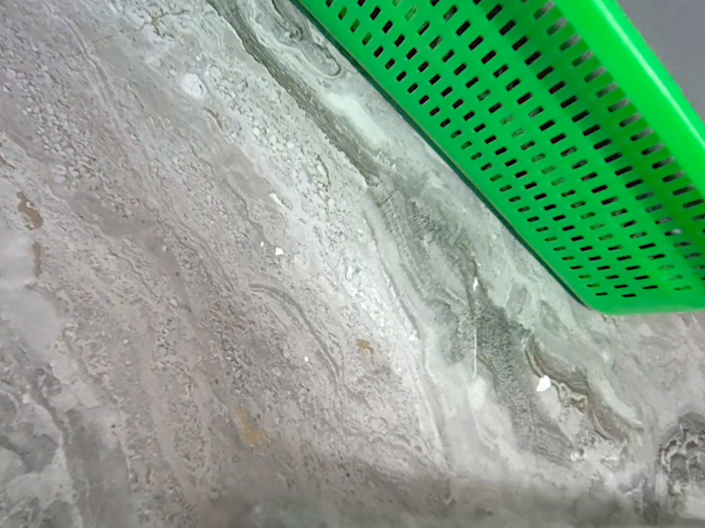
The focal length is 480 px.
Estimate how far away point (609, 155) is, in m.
0.19
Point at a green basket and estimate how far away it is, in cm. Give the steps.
Location: (507, 54)
Edge pixels: (469, 183), (634, 27)
Size in pixels = √((634 − 469)² + (183 − 27)²) = 227 px
True size ≈ 9.3 cm
Depth = focal length × true size / size in pixels = 480 × 9.3 / 227 = 19.7 cm
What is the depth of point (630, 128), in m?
0.18
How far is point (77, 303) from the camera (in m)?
0.15
